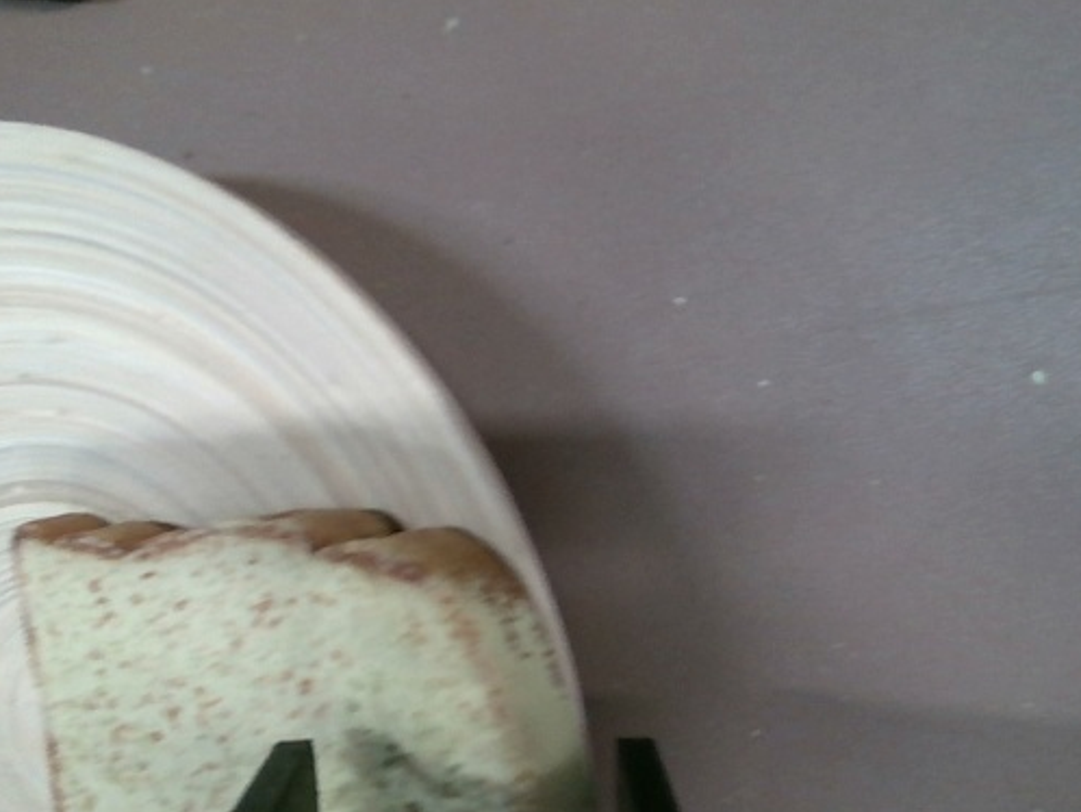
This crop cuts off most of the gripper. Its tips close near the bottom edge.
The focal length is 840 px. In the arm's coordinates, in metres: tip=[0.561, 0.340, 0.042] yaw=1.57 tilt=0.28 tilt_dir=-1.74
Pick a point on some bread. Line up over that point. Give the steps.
Bread: at (376, 641)
Where the gripper would land: (464, 778)
Error right in the picture ≈ -0.011 m
Error up in the picture ≈ 0.030 m
Picture right, in the arm's axes = (cos(yaw), sin(yaw)) = (cos(1.57), sin(1.57)) = (0.001, 1.000)
Picture up, in the arm's axes = (-sin(yaw), cos(yaw)) = (-1.000, 0.001)
Move = error right × picture right + error up × picture up = -0.011 × (0.001, 1.000) + 0.030 × (-1.000, 0.001) = (-0.030, -0.011) m
New position = tip + move = (0.561, 0.340) + (-0.030, -0.011) = (0.531, 0.329) m
Distance to move = √((-0.030)² + (-0.011)²) = 0.032 m
Lined up before moving (within 0.02 m)? 0.032 ≥ 0.02, so no
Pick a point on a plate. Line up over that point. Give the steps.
Plate: at (64, 326)
Where the gripper would land: (464, 778)
Error right in the picture ≈ -0.099 m
Error up in the picture ≈ 0.092 m
Picture right, in the arm's axes = (cos(yaw), sin(yaw)) = (cos(1.57), sin(1.57)) = (0.001, 1.000)
Picture up, in the arm's axes = (-sin(yaw), cos(yaw)) = (-1.000, 0.001)
Move = error right × picture right + error up × picture up = -0.099 × (0.001, 1.000) + 0.092 × (-1.000, 0.001) = (-0.092, -0.099) m
New position = tip + move = (0.561, 0.340) + (-0.092, -0.099) = (0.469, 0.241) m
Distance to move = √((-0.092)² + (-0.099)²) = 0.135 m
Lined up before moving (within 0.02 m)? 0.135 ≥ 0.02, so no
